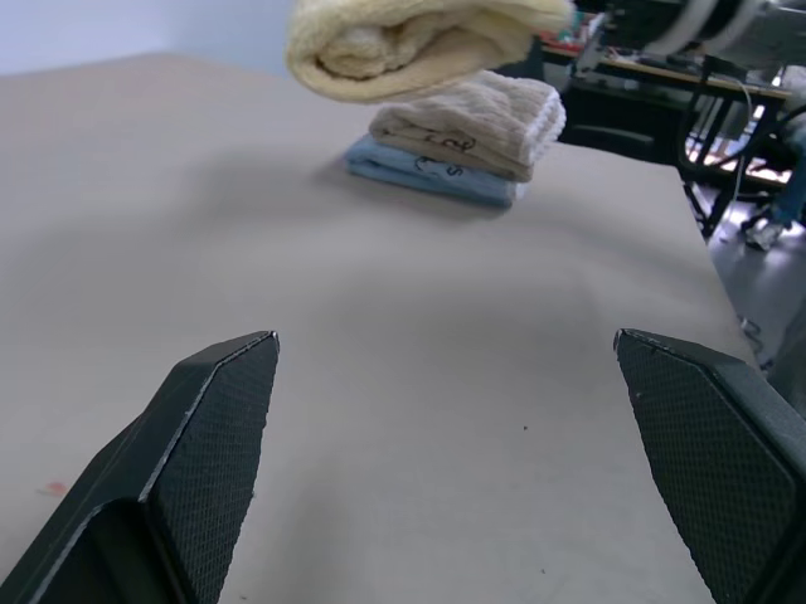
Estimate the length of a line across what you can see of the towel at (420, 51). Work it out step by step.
Actual size ≈ 13.1 cm
Edge pixels: (286, 51), (528, 51)
Apparent size = 528 − 286 = 242 px
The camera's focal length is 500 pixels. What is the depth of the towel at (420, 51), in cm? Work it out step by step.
Depth = focal length × actual size / apparent size = 500 × 13.1 / 242 = 27.1 cm
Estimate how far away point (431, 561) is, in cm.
17.1
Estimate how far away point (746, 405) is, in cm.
6.6
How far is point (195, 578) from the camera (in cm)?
6.5
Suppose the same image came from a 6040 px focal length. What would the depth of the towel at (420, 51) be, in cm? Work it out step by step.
Depth = focal length × actual size / apparent size = 6040 × 13.1 / 242 = 327.0 cm
